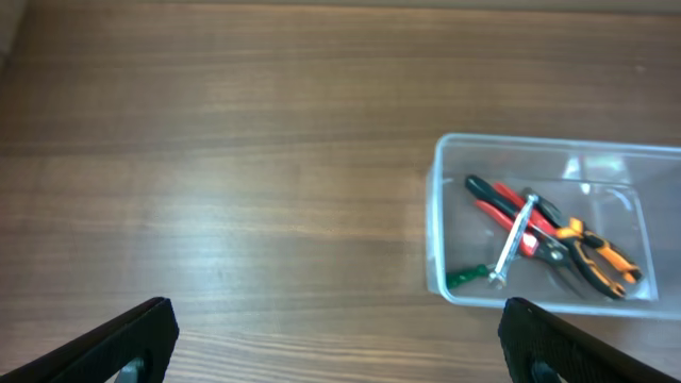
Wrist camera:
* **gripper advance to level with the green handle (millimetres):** 264
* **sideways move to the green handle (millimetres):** right: 150
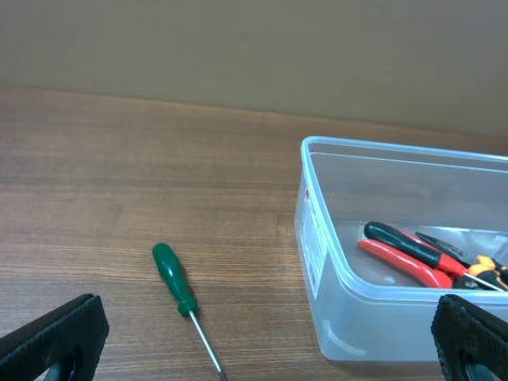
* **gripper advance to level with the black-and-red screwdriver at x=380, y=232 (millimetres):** 227
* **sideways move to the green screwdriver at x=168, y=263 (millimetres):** left: 87
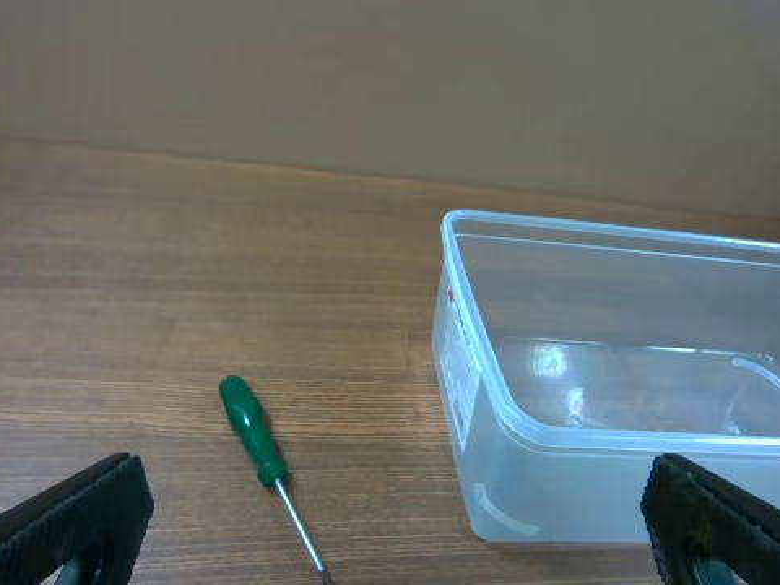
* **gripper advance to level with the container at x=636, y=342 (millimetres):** 274
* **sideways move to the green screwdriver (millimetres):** left: 85
